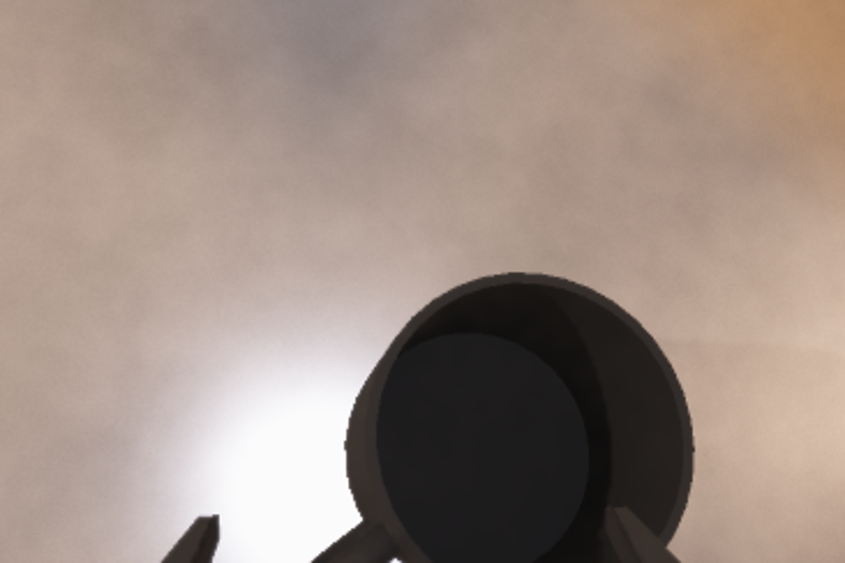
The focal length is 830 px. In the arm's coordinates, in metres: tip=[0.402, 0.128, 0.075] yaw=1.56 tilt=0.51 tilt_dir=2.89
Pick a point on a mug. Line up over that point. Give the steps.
Mug: pixel (509, 451)
Going straight down, the gripper lands at: (393, 518)
Error right in the picture ≈ 0.050 m
Error up in the picture ≈ 0.020 m
Picture right, in the arm's axes = (cos(yaw), sin(yaw)) = (cos(1.56), sin(1.56)) = (0.011, 1.000)
Picture up, in the arm's axes = (-sin(yaw), cos(yaw)) = (-1.000, 0.011)
Move = error right × picture right + error up × picture up = 0.050 × (0.011, 1.000) + 0.020 × (-1.000, 0.011) = (-0.019, 0.050) m
Target = tip + move = (0.402, 0.128) + (-0.019, 0.050) = (0.383, 0.178) m
Distance to move = √((-0.019)² + 0.050²) = 0.053 m
Lined up before the move (within 0.02 m)? 0.053 ≥ 0.02, so no
